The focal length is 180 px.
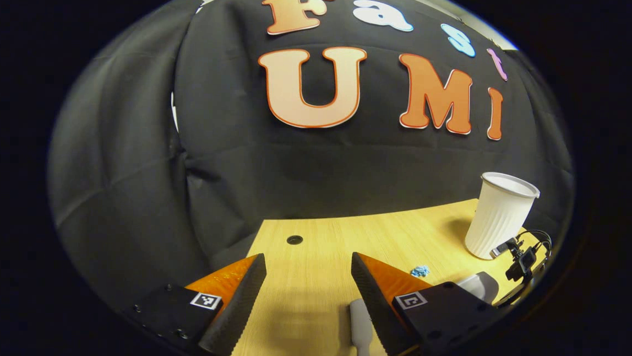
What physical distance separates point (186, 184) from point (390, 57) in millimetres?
744

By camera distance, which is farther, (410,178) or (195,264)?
(410,178)

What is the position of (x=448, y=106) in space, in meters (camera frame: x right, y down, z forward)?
(0.461, -0.276, 0.419)

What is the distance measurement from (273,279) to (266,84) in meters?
0.592

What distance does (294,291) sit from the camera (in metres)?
0.309

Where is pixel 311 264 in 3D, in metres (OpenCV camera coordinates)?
(-0.010, 0.255, 0.403)

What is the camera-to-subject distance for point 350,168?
511 mm

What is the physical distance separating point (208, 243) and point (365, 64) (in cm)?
77.8

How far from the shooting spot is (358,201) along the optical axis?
0.561 m

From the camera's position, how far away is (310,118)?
0.452 metres

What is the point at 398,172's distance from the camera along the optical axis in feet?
1.702

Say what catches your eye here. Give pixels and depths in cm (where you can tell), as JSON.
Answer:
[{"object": "dustpan", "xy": [477, 283]}, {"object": "broom handle", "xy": [361, 330]}, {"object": "blue scrap", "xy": [419, 270], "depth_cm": 32.3}]

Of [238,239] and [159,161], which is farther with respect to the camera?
[238,239]

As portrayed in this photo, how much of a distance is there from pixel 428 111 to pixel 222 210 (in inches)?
28.75

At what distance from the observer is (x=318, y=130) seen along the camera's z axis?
0.468 meters

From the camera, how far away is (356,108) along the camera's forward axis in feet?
1.439

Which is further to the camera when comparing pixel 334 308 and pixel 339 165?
pixel 339 165

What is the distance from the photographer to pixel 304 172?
51.6cm
